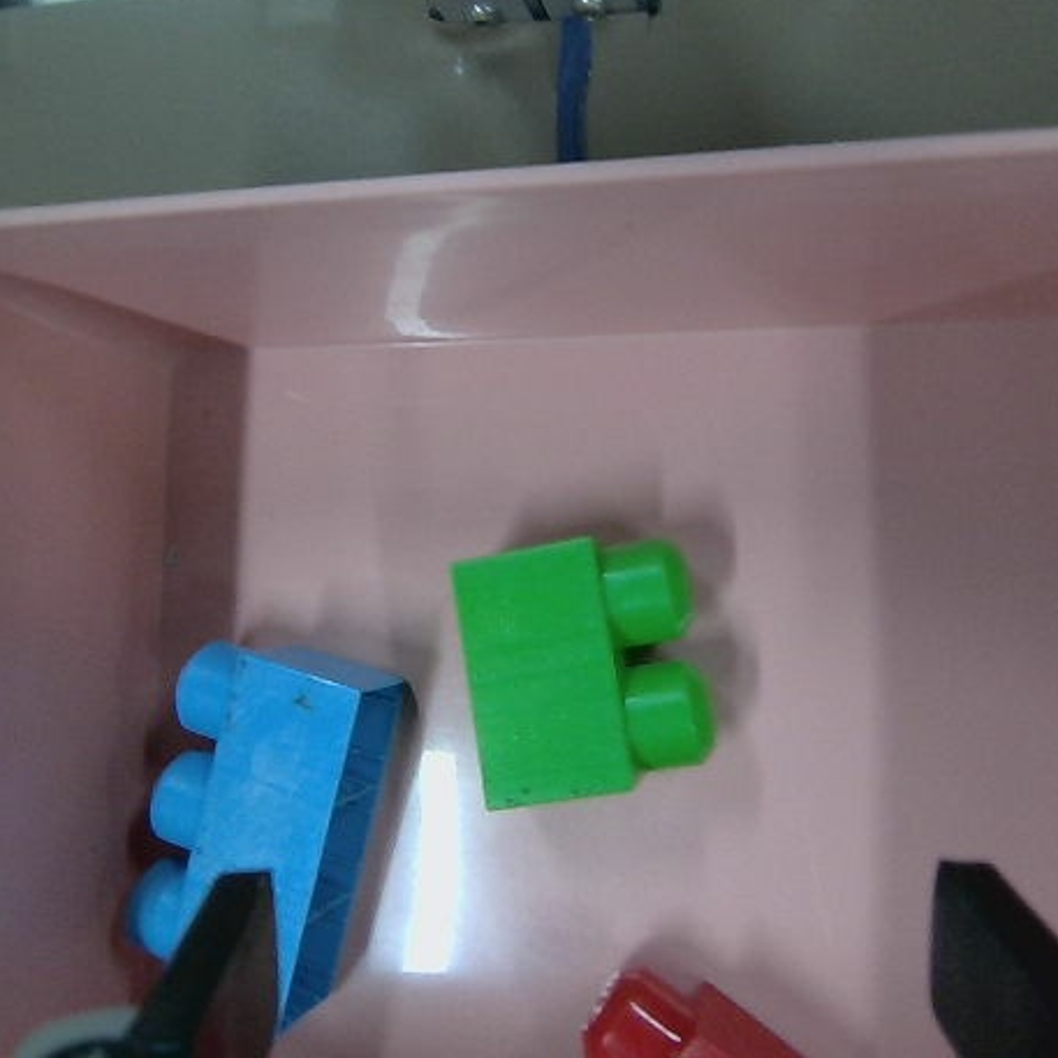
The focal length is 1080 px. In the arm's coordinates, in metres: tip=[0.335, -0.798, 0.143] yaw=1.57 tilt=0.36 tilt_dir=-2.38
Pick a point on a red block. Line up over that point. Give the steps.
Red block: at (644, 1017)
Spot straight below the gripper: (692, 782)
Error right in the image ≈ -0.012 m
Error up in the image ≈ -0.054 m
Image right, in the arm's axes = (cos(yaw), sin(yaw)) = (cos(1.57), sin(1.57)) = (0.001, 1.000)
Image up, in the arm's axes = (-sin(yaw), cos(yaw)) = (-1.000, 0.001)
Move = error right * image right + error up * image up = -0.012 * (0.001, 1.000) + (-0.054) * (-1.000, 0.001) = (0.054, -0.012) m
New position = tip + move = (0.335, -0.798) + (0.054, -0.012) = (0.389, -0.810) m
Length of the move = sqrt(0.054^2 + (-0.012)^2) = 0.055 m
Lined up before moving (within 0.02 m)? 0.055 >= 0.02, so no
